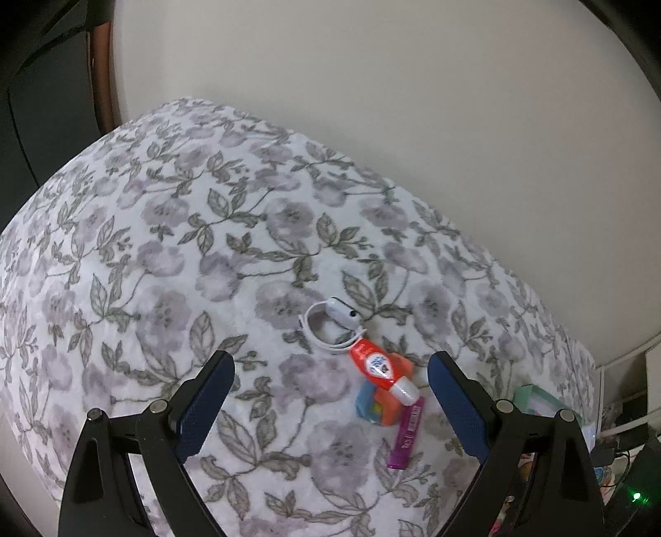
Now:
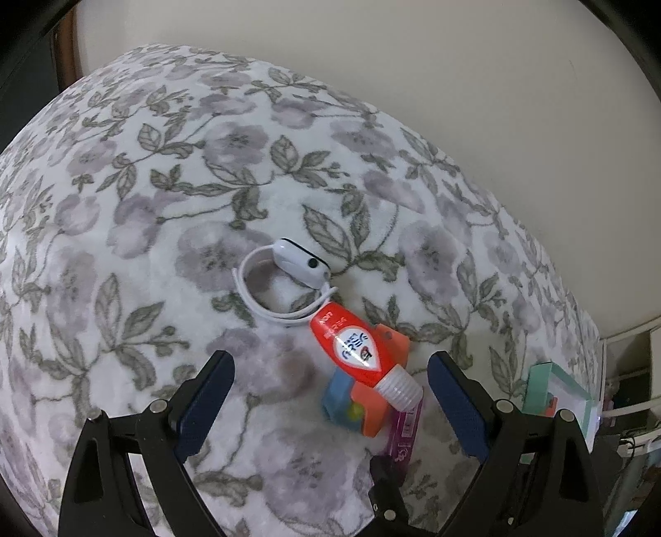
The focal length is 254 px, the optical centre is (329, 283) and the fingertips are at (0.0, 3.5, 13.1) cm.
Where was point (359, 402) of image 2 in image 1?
[380, 402]
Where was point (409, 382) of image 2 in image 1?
[411, 386]
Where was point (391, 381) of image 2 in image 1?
[399, 386]
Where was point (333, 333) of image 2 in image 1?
[364, 357]
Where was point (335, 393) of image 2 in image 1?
[364, 397]
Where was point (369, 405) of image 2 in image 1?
[386, 404]
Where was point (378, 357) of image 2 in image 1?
[392, 371]
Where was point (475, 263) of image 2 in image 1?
[466, 310]
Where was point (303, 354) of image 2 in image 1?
[343, 372]
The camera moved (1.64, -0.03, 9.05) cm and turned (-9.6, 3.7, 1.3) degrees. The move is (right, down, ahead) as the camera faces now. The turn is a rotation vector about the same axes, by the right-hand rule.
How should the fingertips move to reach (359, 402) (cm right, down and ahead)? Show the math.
In image 1: (380, 402)
Lens distortion: too large to triangulate
Depth by eye ≈ 13.9 cm
Right of the camera ≈ 1.8 cm
Down from the camera ≈ 7.0 cm
From the fingertips = (right, down, depth) - fingertips = (1.8, 7.0, 13.9) - (0.0, 3.5, 13.1) = (1.8, 3.5, 0.8) cm
Would the fingertips close on that exact spot? no
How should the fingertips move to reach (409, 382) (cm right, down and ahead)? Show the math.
In image 1: (411, 386)
Lens distortion: too large to triangulate
Depth by eye ≈ 12.3 cm
Right of the camera ≈ 4.2 cm
Down from the camera ≈ 5.2 cm
From the fingertips = (right, down, depth) - fingertips = (4.2, 5.2, 12.3) - (0.0, 3.5, 13.1) = (4.2, 1.7, -0.8) cm
Would the fingertips close on that exact spot? maybe
